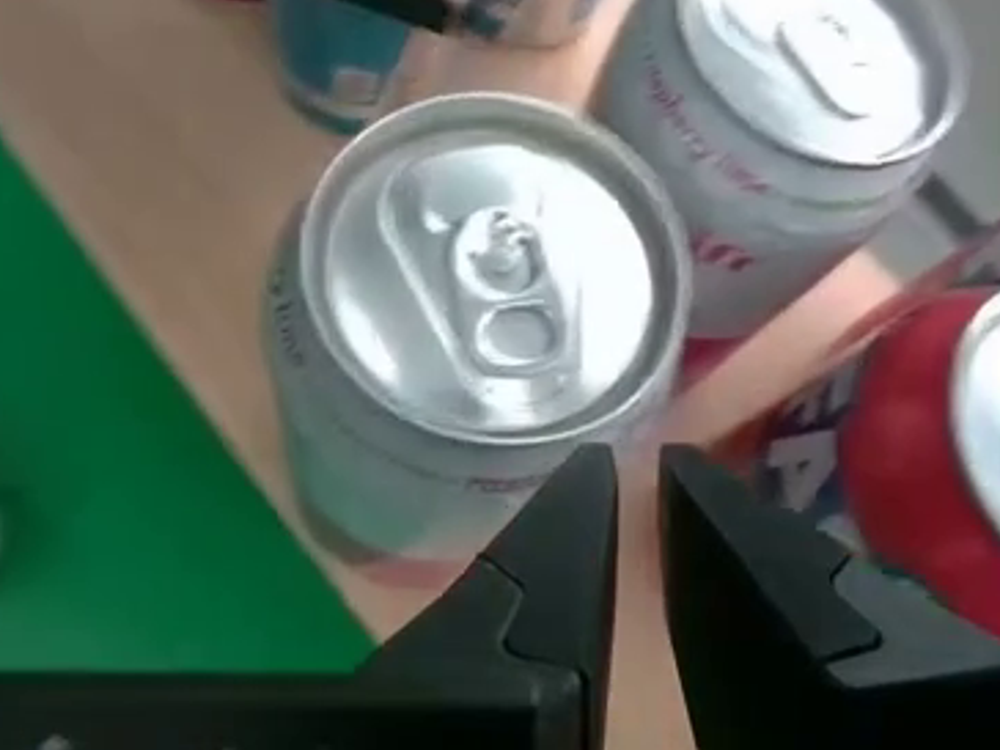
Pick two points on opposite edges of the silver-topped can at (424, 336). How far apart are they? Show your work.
True size ≈ 6.6 cm
Endpoints: (286, 435), (653, 174)
Size in the image = √((653 - 286)² + (435 - 174)²) = 450 px
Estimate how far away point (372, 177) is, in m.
0.125
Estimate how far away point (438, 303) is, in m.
0.120
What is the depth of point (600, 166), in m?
0.132
